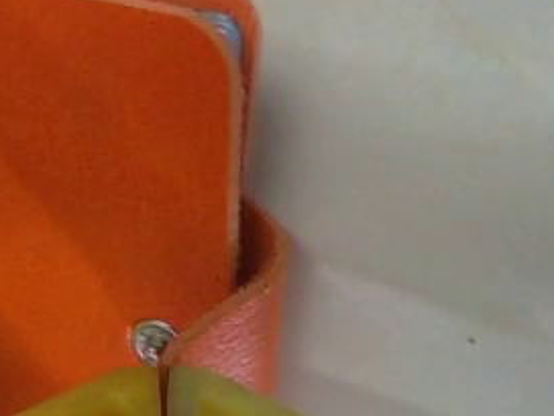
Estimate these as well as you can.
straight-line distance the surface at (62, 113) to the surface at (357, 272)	4.6 cm
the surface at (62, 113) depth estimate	10.4 cm
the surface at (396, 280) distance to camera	11.5 cm
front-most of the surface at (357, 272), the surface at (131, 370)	the surface at (131, 370)
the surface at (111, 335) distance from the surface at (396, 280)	4.1 cm
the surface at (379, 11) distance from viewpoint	10.1 cm
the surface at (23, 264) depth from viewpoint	11.5 cm
